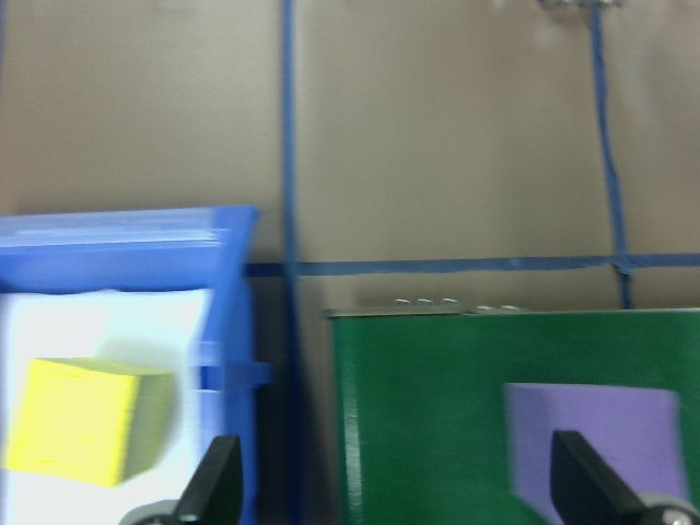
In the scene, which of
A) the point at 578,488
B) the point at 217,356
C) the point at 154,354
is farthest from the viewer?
the point at 154,354

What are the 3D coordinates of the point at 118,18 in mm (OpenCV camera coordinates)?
(-190, -198, 407)

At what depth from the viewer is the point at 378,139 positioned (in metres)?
0.383

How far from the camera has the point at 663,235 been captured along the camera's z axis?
0.364 m

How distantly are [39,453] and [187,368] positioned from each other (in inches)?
3.67

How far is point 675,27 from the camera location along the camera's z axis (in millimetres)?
392

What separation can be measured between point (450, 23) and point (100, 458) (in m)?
0.381

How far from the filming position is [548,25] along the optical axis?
0.395 meters

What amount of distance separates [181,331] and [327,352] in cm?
10.0

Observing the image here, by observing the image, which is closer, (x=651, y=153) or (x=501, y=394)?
(x=501, y=394)

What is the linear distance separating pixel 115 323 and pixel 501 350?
248 mm

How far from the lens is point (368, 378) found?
0.288m

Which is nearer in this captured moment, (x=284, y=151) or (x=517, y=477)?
(x=517, y=477)

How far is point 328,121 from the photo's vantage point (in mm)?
386

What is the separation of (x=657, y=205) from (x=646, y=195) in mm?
10

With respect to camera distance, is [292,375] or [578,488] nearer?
[578,488]

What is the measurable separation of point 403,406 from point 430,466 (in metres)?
0.035

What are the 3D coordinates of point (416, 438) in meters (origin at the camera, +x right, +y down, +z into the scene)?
(0.034, 0.097, 0.282)

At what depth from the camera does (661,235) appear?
36.4 centimetres

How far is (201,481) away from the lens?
0.117 meters

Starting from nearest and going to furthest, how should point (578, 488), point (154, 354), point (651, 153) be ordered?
point (578, 488), point (154, 354), point (651, 153)

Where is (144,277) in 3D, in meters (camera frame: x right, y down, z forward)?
(-0.138, 0.009, 0.334)

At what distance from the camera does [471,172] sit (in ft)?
1.234
